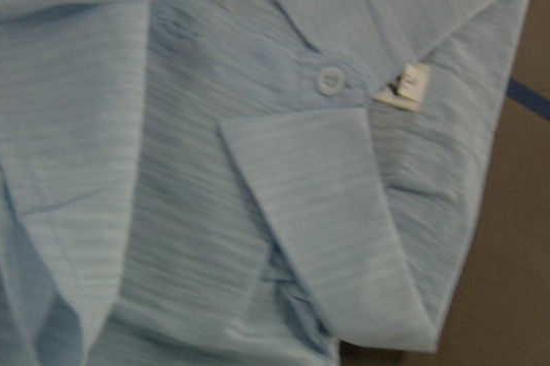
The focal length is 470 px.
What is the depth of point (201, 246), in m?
0.178
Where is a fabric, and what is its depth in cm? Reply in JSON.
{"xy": [148, 229], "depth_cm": 17.4}
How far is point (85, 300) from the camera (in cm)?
15.8
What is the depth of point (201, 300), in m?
0.175
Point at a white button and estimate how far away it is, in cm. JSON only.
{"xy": [330, 77], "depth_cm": 20.1}
